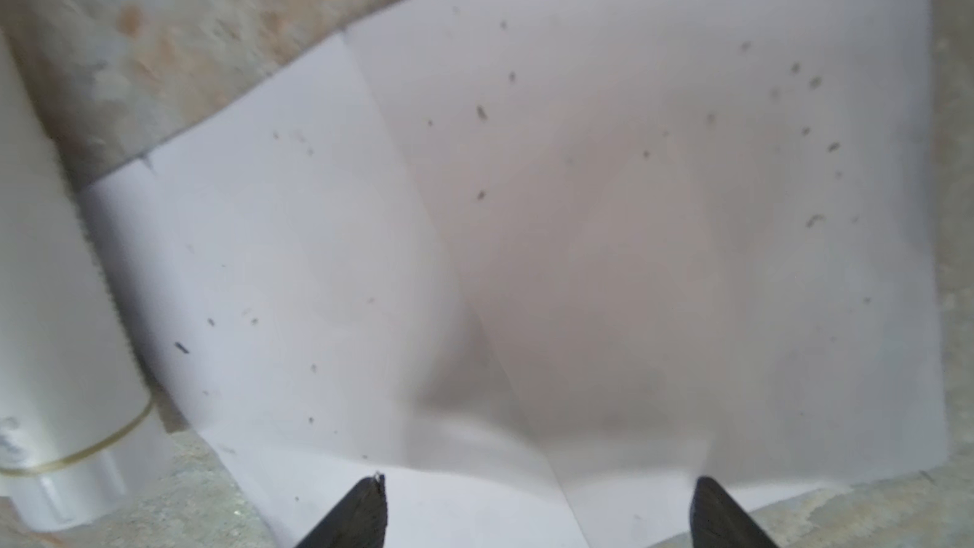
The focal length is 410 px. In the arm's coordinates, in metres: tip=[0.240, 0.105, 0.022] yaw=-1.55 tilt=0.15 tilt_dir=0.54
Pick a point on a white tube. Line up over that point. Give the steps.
White tube: at (54, 398)
Going straight down, the gripper lands at: (526, 461)
Gap right in the picture ≈ -0.093 m
Gap up in the picture ≈ 0.029 m
Picture right, in the arm's axes = (cos(yaw), sin(yaw)) = (cos(-1.55), sin(-1.55)) = (0.021, -1.000)
Picture up, in the arm's axes = (-sin(yaw), cos(yaw)) = (1.000, 0.021)
Move = gap right × picture right + gap up × picture up = -0.093 × (0.021, -1.000) + 0.029 × (1.000, 0.021) = (0.027, 0.094) m
New position = tip + move = (0.240, 0.105) + (0.027, 0.094) = (0.267, 0.199) m
Distance to move = √(0.027² + 0.094²) = 0.098 m
Lined up before the move (within 0.02 m)? 0.098 ≥ 0.02, so no
